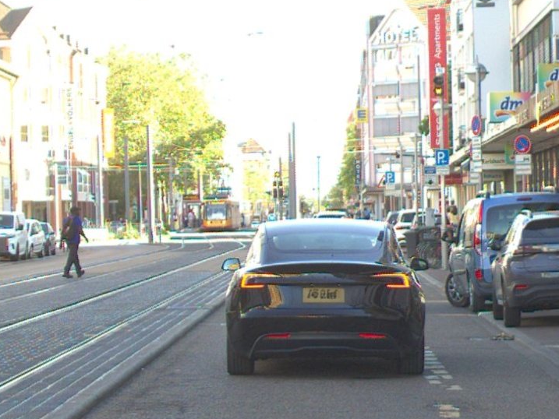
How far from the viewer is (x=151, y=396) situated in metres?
21.6

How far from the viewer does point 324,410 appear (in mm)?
19978

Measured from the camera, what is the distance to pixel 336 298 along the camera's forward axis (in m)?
23.4

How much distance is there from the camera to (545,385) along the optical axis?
893 inches

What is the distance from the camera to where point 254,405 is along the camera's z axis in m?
20.6
